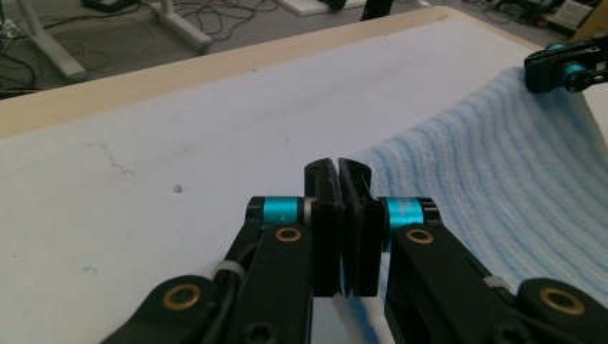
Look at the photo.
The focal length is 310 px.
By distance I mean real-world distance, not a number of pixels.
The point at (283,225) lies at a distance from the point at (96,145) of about 18.2 cm.
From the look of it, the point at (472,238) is 18.7 cm from the camera.
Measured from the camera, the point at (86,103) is 23.0 cm away.
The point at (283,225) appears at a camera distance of 7.4 cm.
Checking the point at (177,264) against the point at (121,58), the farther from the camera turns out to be the point at (121,58).
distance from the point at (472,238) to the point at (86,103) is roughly 28.2 cm
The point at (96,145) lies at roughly 19.9 cm from the camera.
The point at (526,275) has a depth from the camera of 17.6 cm.
